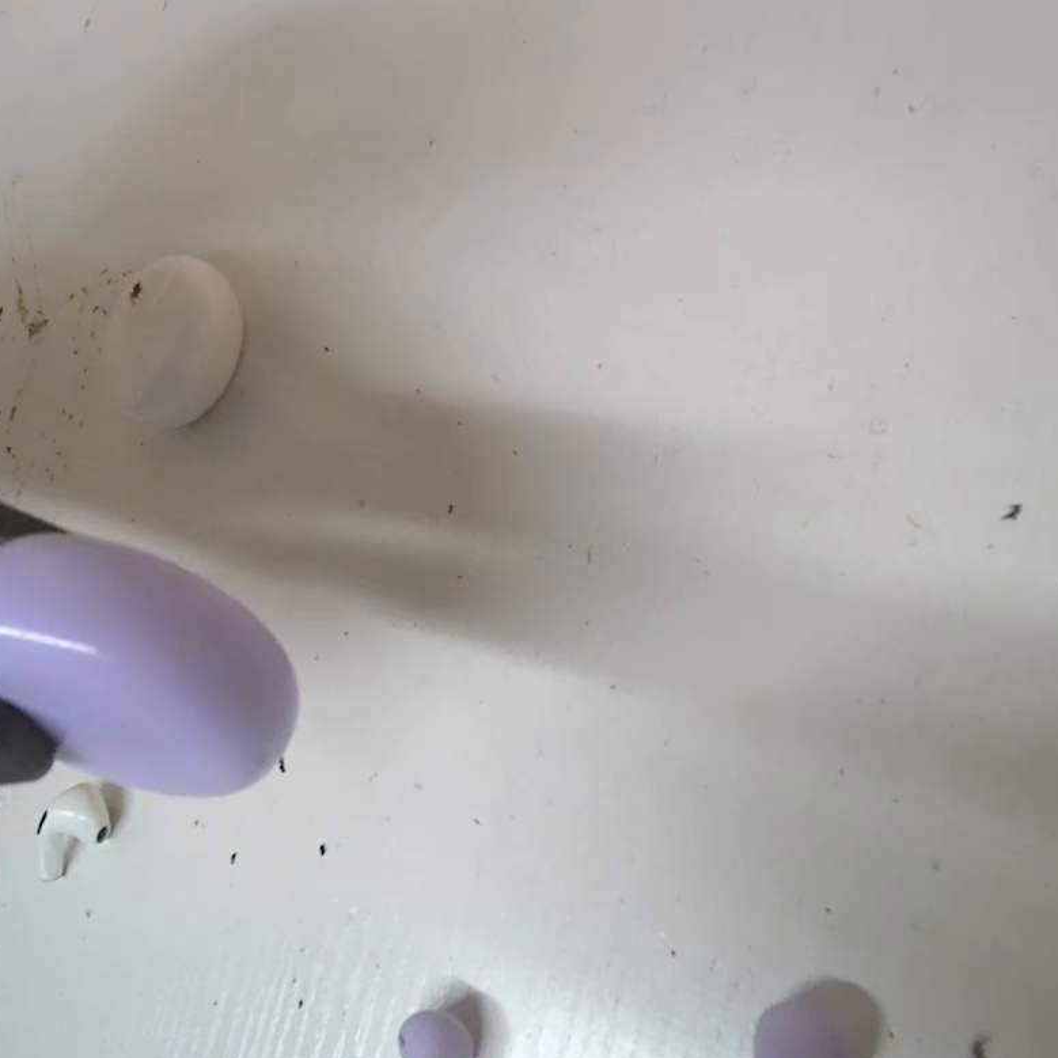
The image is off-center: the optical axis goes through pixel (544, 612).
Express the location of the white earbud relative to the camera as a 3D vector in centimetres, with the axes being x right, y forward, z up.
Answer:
[-14.4, 25.4, -5.7]
